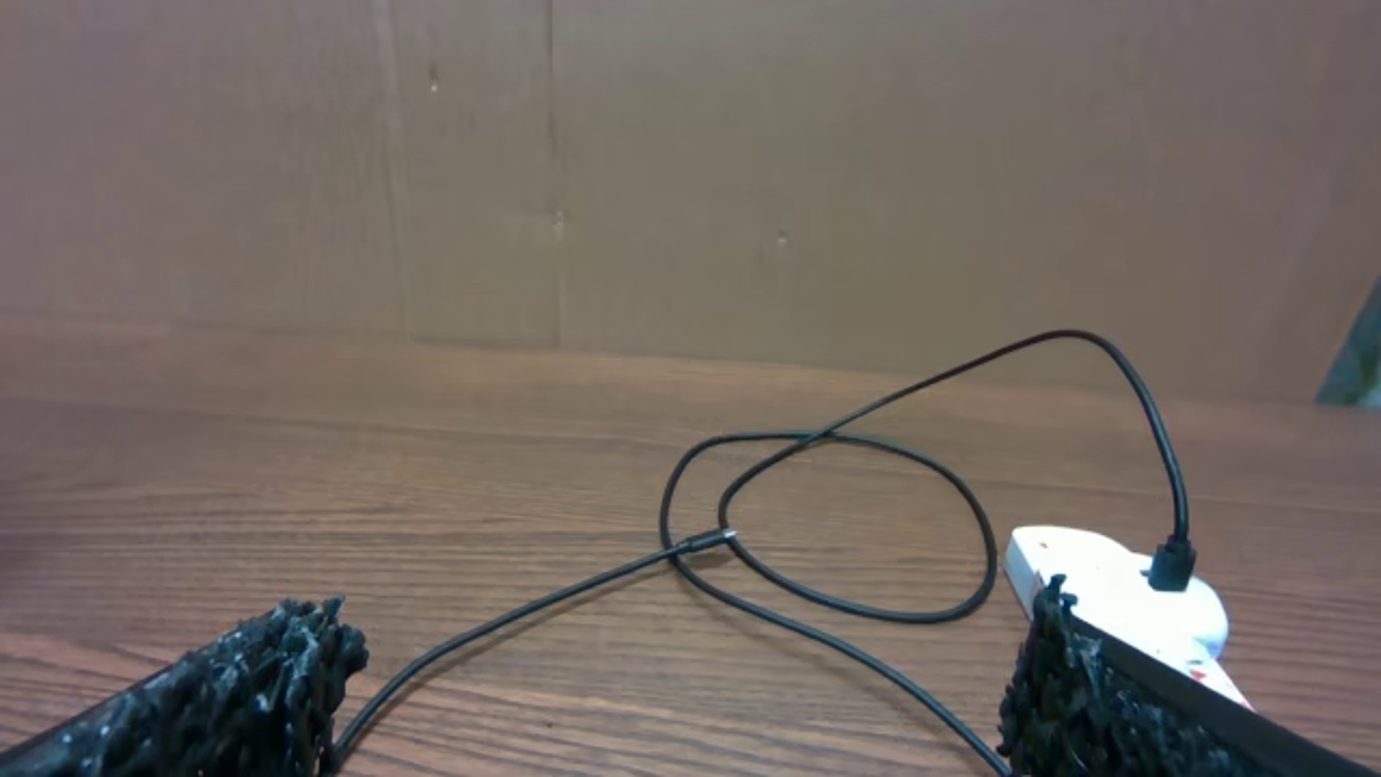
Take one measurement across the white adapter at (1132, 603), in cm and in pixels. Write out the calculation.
Real span: about 10.5 cm
Opposite edges: (1005, 551), (1225, 641)
Span in pixels = sqrt((1225 - 1005)^2 + (641 - 551)^2) = 238 px
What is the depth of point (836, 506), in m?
0.437
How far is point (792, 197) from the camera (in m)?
0.577
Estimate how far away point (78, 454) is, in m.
0.463
